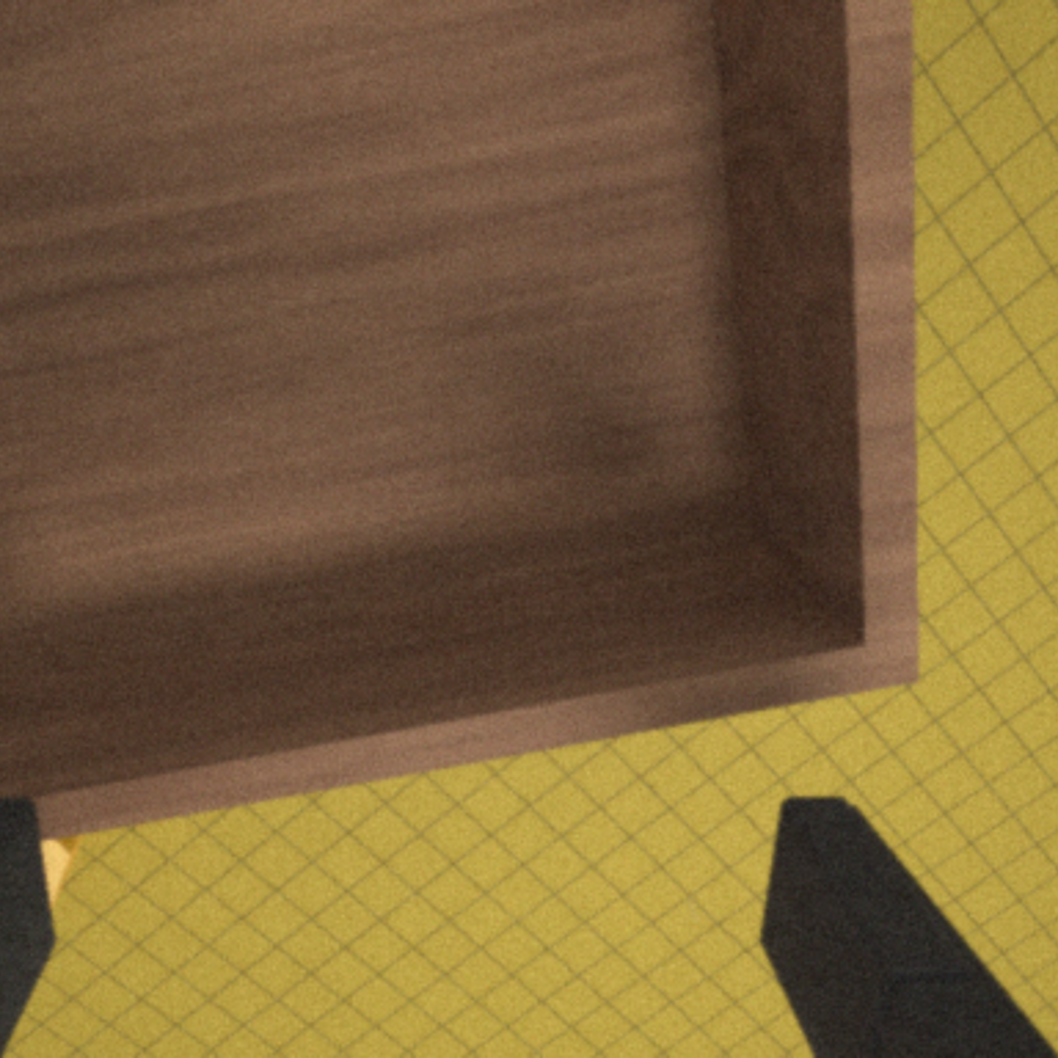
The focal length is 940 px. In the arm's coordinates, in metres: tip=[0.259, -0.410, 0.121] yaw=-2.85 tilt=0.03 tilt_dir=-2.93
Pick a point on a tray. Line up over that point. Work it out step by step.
Tray: pixel (293, 395)
Spot straight below the gripper: (402, 656)
Error right in the picture ≈ -0.020 m
Error up in the picture ≈ 0.053 m
Picture right, in the arm's axes = (cos(yaw), sin(yaw)) = (cos(-2.85), sin(-2.85)) = (-0.958, -0.287)
Picture up, in the arm's axes = (-sin(yaw), cos(yaw)) = (0.287, -0.958)
Move = error right × picture right + error up × picture up = -0.020 × (-0.958, -0.287) + 0.053 × (0.287, -0.958) = (0.034, -0.045) m
Goal = tip + move = (0.259, -0.410) + (0.034, -0.045) = (0.293, -0.455) m
Distance to move = √(0.034² + (-0.045)²) = 0.056 m
Lined up already (within 0.02 m)? 0.056 ≥ 0.02, so no
